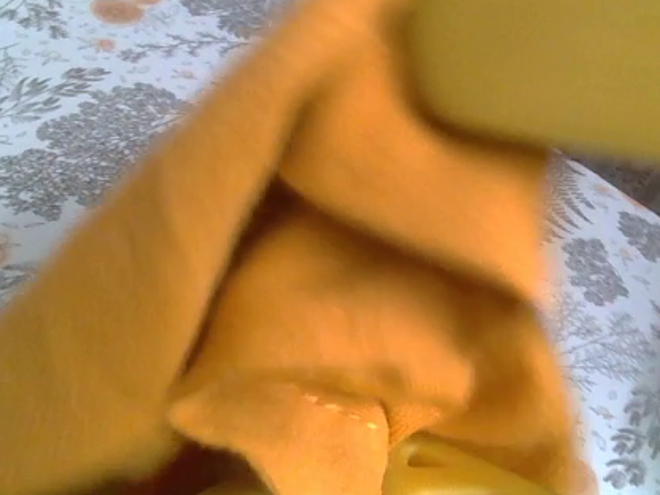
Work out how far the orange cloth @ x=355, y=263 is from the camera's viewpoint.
It's about 6.7cm away.
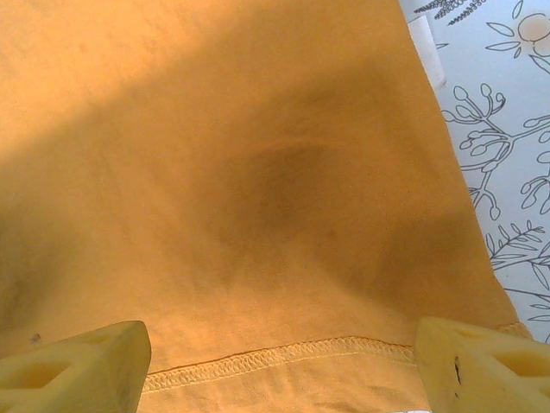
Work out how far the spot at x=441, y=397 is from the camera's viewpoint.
It's about 8.1cm away.
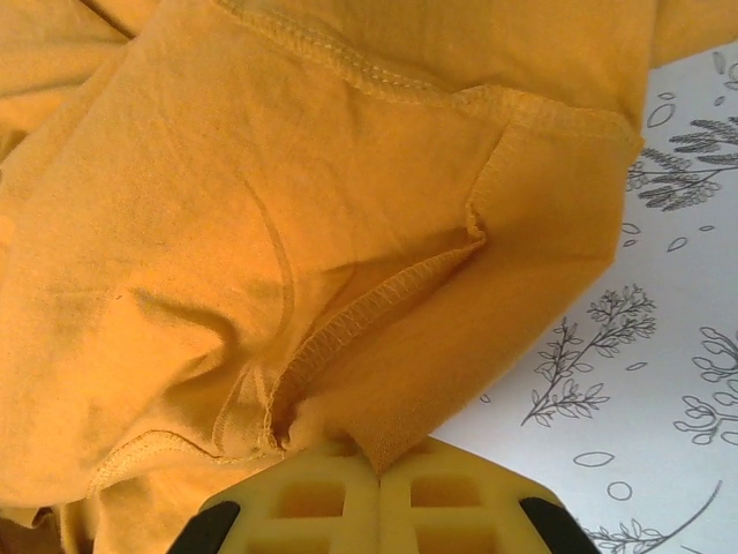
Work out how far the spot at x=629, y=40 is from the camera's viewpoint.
It's about 12.4cm away.
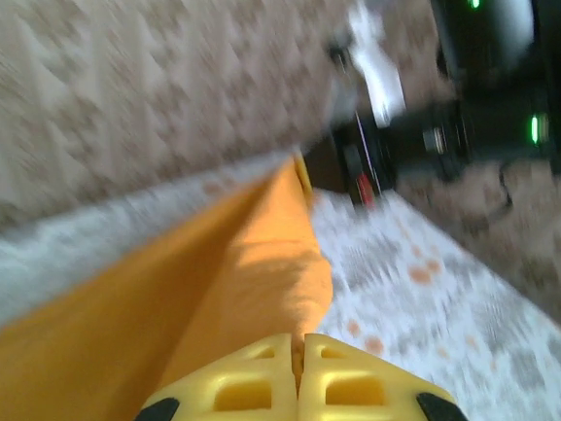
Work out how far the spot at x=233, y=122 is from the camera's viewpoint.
It's about 75.2cm away.
